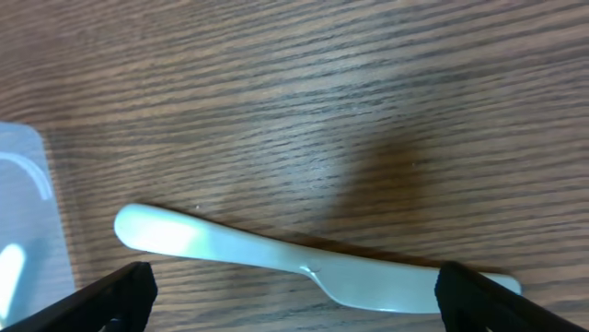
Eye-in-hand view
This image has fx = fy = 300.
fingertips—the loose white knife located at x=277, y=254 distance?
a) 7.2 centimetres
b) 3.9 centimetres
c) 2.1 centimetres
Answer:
b
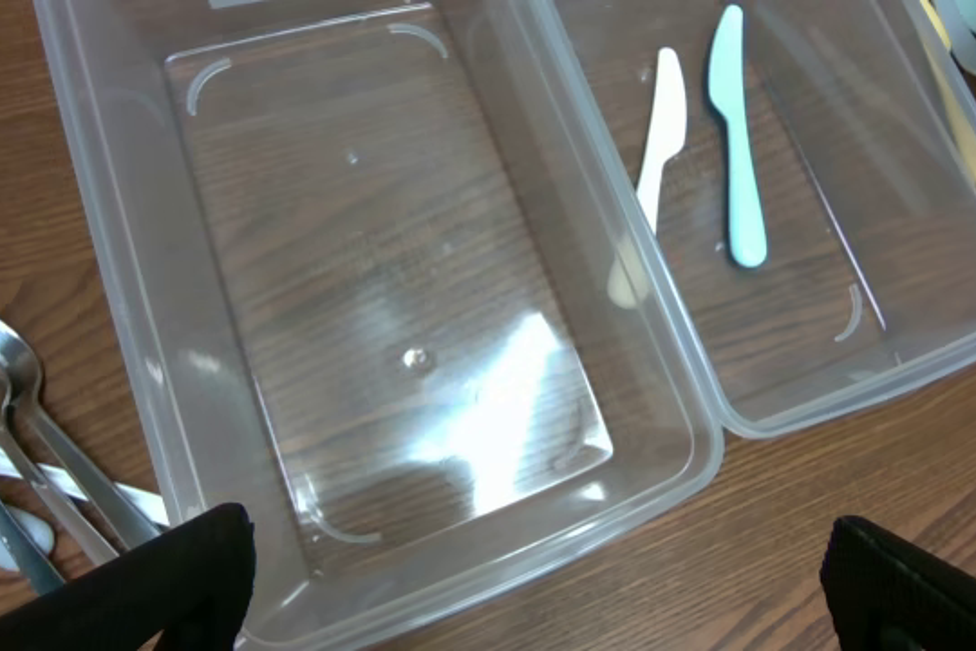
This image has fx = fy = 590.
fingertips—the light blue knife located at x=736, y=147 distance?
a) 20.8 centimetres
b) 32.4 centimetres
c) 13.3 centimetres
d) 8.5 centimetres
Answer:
b
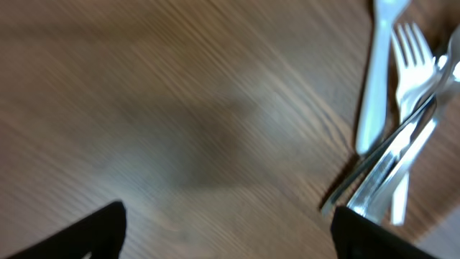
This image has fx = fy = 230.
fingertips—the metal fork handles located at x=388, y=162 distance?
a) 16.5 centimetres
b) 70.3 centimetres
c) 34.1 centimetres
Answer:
a
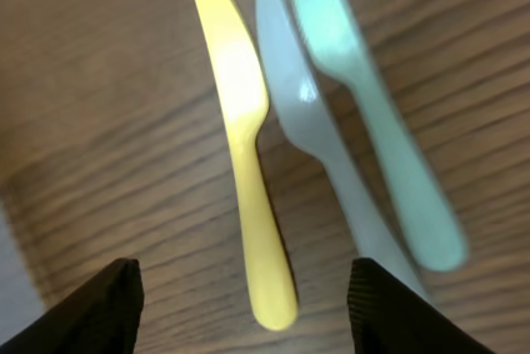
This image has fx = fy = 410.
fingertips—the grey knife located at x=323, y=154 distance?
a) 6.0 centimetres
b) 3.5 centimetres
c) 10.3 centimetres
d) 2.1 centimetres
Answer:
c
